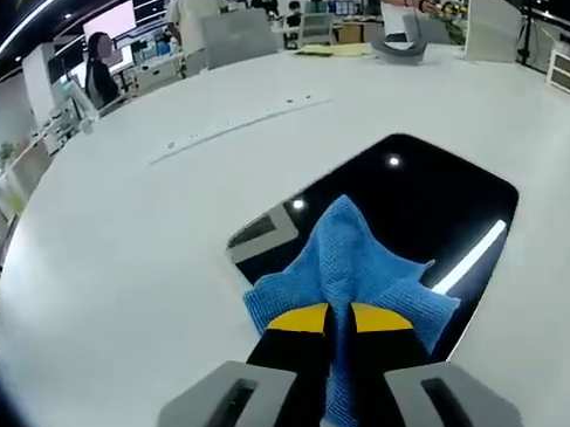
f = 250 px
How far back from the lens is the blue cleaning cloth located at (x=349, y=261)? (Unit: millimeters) about 130 mm
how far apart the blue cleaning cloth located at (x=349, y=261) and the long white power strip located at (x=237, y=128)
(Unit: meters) about 0.268 m
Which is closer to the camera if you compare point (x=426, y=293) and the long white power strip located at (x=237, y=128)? point (x=426, y=293)
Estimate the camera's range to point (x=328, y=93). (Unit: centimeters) about 38.4 cm
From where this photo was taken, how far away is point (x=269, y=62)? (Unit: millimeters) about 679 mm
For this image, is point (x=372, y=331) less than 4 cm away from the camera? no
